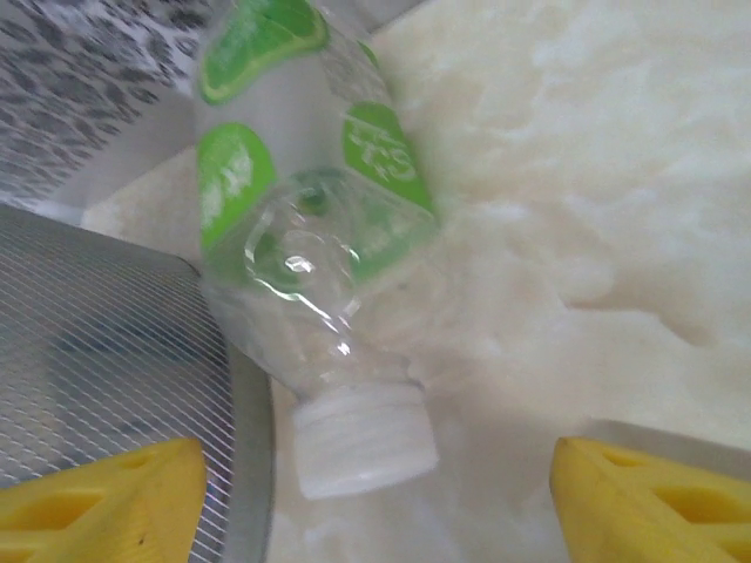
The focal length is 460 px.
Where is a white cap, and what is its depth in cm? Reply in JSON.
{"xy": [362, 440], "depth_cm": 9.6}
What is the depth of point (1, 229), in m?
0.155
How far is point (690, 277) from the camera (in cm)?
9.3
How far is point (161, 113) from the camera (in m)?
0.261
